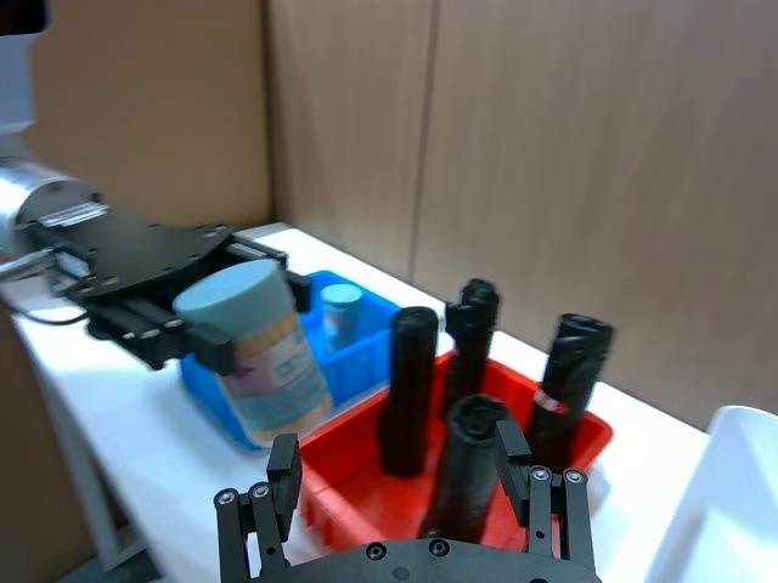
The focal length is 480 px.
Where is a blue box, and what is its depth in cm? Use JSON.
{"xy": [355, 369], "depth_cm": 51.8}
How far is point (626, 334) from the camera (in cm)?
56.2
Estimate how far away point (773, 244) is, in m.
0.44
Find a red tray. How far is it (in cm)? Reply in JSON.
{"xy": [362, 501], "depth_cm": 41.9}
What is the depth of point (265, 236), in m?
0.94
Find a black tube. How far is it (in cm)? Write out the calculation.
Position in the image: (404, 419)
Edges: (389, 389), (430, 393)
Span in the image = √((430 - 389)² + (393 - 389)²) = 41 px
Actual span ≈ 3.5 cm
Depth = focal length · actual span / span in the image = 480 · 3.5 / 41 = 41.0 cm
